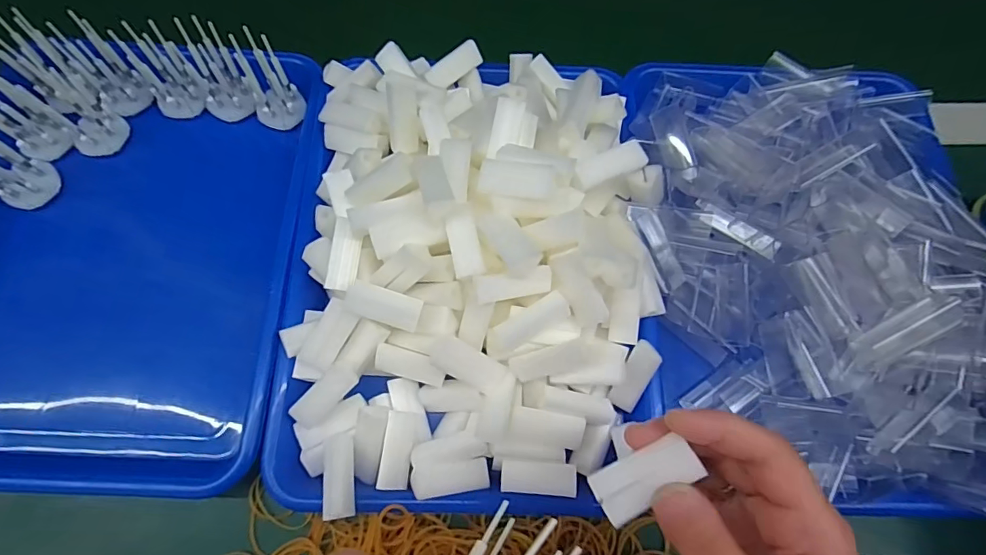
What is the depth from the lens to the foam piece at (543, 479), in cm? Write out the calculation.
Edge pixels: (500, 476), (576, 481)
True span across the view ≈ 4.7 cm
Span in the image = √((576 - 500)² + (481 - 476)²) = 76 px
Focal length ≈ 490 px
Depth = focal length × true span / span in the image = 490 × 4.7 / 76 = 30.3 cm
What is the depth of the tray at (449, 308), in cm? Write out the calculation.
Edge pixels: (464, 42), (464, 493)
True span across the view ≈ 29.1 cm
Span in the image = 493 - 42 = 451 px
Depth = focal length × true span / span in the image = 490 × 29.1 / 451 = 31.6 cm
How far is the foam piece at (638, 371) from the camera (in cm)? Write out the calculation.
Edge pixels: (652, 346), (617, 407)
True span across the view ≈ 4.5 cm
Span in the image = √((652 - 617)² + (407 - 346)²) = 70 px
Depth = focal length × true span / span in the image = 490 × 4.5 / 70 = 31.5 cm
